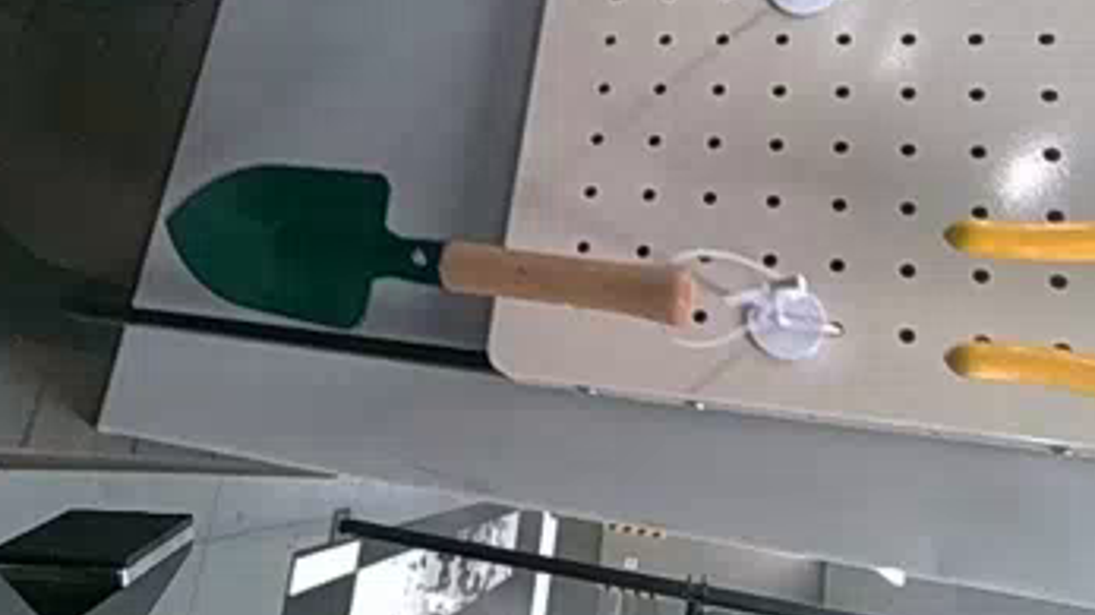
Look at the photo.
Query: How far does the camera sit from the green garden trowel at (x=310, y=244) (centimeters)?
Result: Approximately 26.6 centimeters
